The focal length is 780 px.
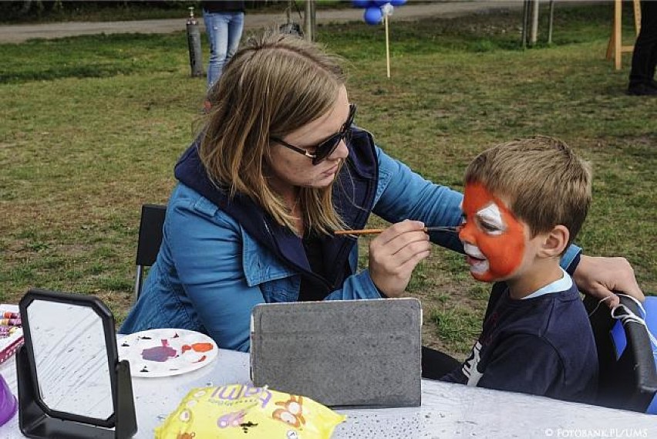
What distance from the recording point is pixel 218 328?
1698mm

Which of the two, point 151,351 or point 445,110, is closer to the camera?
point 151,351

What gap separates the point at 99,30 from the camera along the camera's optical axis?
16.4 meters

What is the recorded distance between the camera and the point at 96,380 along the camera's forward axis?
50.8 inches

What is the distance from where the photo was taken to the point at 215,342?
66.4 inches

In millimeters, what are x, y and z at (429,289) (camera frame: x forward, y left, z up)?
(3846, -501, -347)

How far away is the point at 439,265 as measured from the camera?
13.5 ft

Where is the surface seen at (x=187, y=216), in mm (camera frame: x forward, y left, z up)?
(1752, 317, 7)

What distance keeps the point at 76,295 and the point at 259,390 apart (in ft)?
1.04

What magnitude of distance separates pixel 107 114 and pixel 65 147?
150cm

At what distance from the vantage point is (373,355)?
4.34 feet

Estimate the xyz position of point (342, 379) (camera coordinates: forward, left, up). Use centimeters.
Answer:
(134, -2, -27)

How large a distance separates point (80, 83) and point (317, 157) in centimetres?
912

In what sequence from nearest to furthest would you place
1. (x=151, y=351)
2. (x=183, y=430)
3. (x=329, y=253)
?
(x=183, y=430), (x=151, y=351), (x=329, y=253)

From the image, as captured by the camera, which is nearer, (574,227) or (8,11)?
(574,227)

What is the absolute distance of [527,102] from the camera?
8.01m

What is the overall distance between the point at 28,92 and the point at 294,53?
858 cm

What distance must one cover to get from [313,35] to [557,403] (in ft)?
34.3

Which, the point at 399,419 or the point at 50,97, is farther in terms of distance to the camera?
the point at 50,97

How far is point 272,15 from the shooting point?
63.5 ft

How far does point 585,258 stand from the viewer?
1.89 m

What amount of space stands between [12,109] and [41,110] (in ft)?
1.10

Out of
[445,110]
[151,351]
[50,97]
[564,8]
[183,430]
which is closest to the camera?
[183,430]
